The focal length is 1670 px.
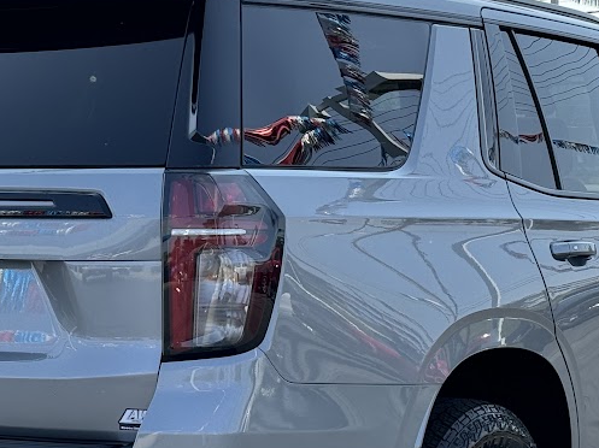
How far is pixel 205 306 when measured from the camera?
359 cm

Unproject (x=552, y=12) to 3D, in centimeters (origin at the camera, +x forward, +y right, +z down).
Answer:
(516, 77, -64)

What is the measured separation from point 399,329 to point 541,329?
675 millimetres

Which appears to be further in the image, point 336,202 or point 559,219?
point 559,219

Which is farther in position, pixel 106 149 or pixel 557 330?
pixel 557 330

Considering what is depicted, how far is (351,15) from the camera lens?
4237mm

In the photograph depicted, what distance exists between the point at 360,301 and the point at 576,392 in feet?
3.52

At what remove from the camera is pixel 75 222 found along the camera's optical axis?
3659 mm

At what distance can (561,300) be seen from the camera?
15.0 ft

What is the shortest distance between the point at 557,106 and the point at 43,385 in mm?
1989

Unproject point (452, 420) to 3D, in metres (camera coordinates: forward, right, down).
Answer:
(4.17, 0.38, 0.49)

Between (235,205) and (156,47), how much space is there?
433 millimetres

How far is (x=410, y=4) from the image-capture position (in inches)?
175

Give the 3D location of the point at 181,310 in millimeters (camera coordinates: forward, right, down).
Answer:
(3578, -254, 185)

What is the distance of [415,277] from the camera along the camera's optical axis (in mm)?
4010

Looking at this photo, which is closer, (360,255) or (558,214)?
(360,255)

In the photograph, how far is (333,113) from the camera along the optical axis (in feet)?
13.2

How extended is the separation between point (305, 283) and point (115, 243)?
43 cm

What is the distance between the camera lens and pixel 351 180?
3931 mm

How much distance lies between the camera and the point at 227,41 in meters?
3.80

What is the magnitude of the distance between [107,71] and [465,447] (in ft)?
4.20
